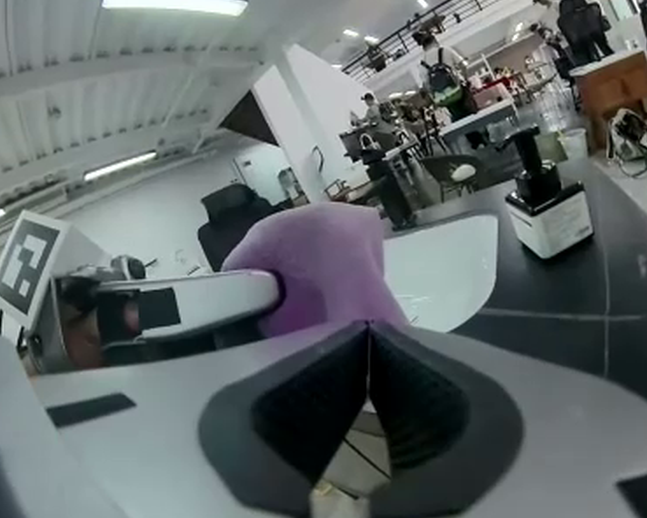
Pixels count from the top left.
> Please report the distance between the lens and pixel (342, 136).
325.5 centimeters
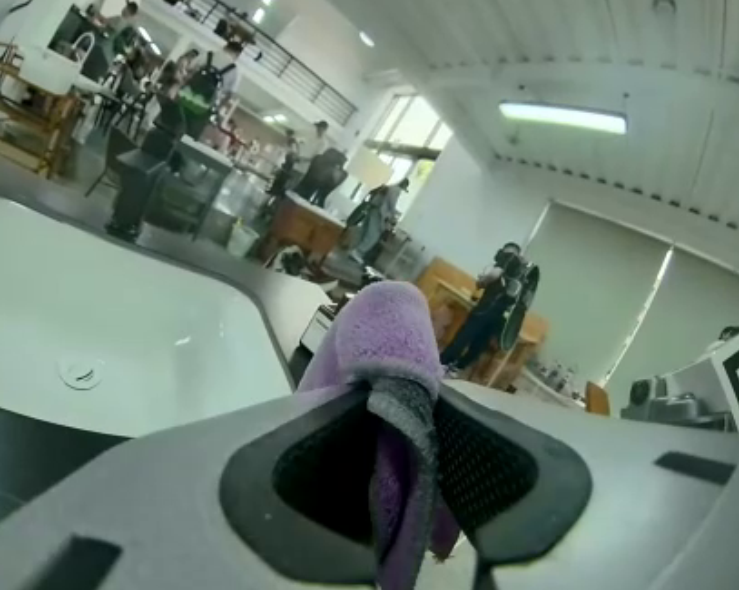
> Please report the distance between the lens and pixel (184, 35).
411.9 centimeters
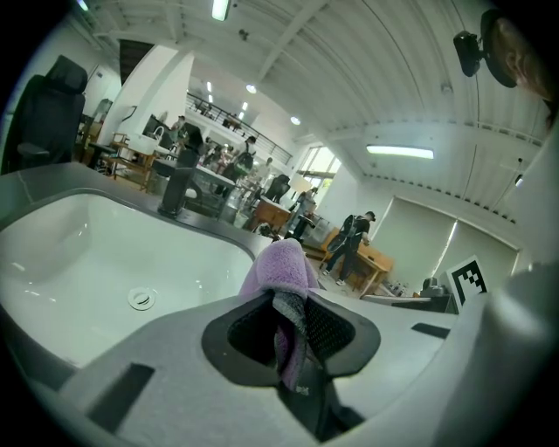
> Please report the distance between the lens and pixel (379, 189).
341.8 centimeters
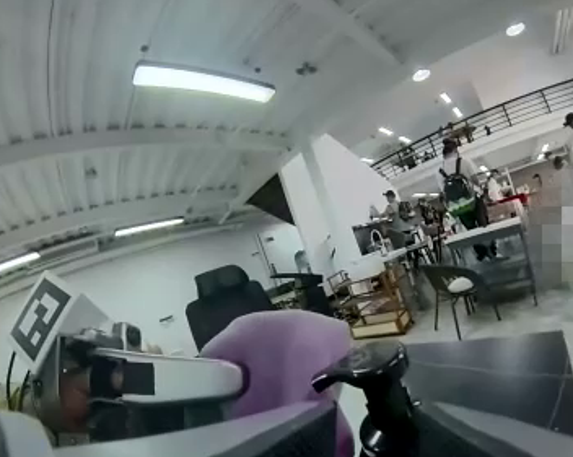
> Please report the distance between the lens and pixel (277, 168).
420.4 centimeters
